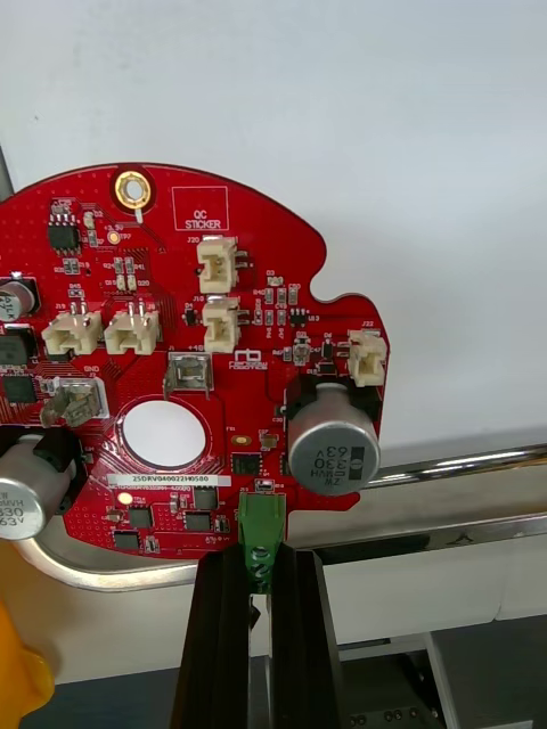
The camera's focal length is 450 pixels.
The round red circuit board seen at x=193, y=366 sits 4.0 in from the camera.
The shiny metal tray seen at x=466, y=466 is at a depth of 7.8 in.
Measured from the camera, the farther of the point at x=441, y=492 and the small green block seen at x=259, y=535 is the point at x=441, y=492.
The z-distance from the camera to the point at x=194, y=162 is 5.9 in.
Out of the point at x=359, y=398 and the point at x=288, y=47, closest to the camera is the point at x=359, y=398.
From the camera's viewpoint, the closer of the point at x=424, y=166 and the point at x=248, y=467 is the point at x=248, y=467.
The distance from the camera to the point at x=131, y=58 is 5.5 in.
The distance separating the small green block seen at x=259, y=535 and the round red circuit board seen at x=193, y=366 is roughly 1.6 in.
